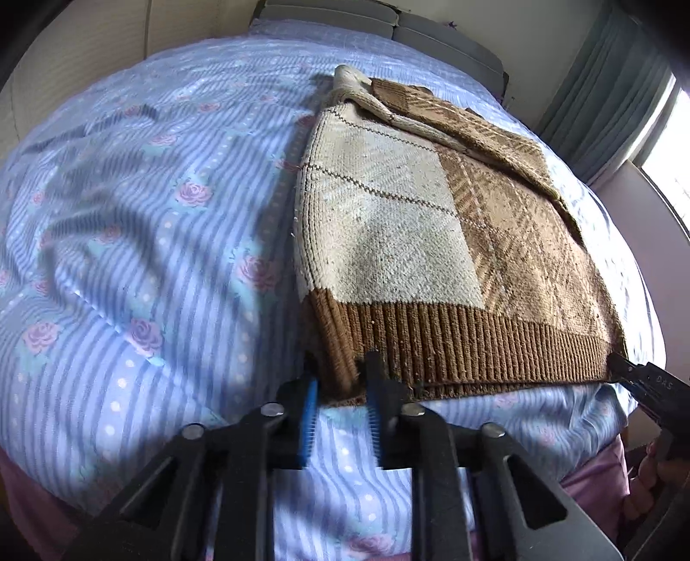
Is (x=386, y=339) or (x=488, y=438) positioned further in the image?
(x=386, y=339)

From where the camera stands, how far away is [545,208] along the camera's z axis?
258mm

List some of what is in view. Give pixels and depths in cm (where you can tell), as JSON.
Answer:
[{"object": "grey headboard", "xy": [388, 26]}, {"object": "window", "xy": [664, 143]}, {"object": "blue striped floral cover", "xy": [129, 241], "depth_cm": 10.5}]

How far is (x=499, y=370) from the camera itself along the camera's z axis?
134 millimetres

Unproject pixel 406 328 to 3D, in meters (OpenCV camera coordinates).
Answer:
(0.033, 0.018, 0.132)

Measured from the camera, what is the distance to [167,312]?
0.327 ft

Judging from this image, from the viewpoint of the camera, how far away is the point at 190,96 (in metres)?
0.199

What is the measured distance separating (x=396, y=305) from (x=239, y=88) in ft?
0.982

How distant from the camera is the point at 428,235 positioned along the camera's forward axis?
0.543ft

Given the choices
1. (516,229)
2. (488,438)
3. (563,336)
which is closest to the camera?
(488,438)

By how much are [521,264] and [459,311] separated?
0.314 feet

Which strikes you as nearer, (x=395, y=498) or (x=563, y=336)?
(x=395, y=498)

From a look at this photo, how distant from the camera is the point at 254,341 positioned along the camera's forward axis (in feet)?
0.358

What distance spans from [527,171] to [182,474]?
0.417 metres

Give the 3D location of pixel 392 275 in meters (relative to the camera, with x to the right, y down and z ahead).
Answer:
(0.028, -0.010, 0.143)

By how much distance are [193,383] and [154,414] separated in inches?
0.94

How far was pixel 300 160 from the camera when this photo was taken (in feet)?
0.555

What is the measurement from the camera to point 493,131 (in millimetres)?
303
